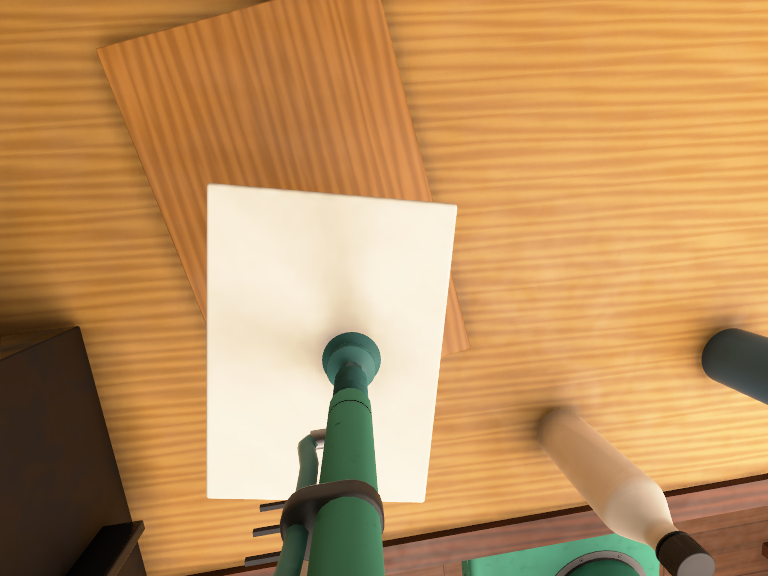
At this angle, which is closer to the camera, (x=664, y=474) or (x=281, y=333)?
(x=281, y=333)

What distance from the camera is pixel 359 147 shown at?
39.9 centimetres

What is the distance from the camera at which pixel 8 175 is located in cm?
38.9

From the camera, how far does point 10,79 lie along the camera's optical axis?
37.5 cm

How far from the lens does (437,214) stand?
8.50 inches

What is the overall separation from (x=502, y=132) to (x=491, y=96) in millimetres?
38

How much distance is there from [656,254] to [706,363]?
0.15m

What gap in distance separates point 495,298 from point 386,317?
10.53 inches

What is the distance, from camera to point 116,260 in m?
0.41

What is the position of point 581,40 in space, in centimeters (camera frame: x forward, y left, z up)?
(41.8, -20.3, 25.4)

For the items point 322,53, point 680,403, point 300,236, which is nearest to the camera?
point 300,236

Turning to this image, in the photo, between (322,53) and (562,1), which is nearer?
(322,53)

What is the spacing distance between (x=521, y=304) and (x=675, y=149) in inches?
9.38

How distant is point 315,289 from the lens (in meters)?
0.22

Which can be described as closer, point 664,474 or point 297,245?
point 297,245

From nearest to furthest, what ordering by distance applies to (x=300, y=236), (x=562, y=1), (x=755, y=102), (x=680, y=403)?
(x=300, y=236) < (x=562, y=1) < (x=755, y=102) < (x=680, y=403)

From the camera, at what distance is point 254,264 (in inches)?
8.41

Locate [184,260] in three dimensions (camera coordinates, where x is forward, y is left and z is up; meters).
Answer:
(0.403, 0.197, 0.027)

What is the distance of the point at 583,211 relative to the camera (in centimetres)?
45.2

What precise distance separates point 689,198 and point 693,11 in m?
0.19

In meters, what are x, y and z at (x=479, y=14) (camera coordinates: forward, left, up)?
(0.404, -0.095, 0.271)

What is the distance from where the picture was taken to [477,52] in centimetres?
41.0

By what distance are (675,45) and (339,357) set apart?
49.0 centimetres
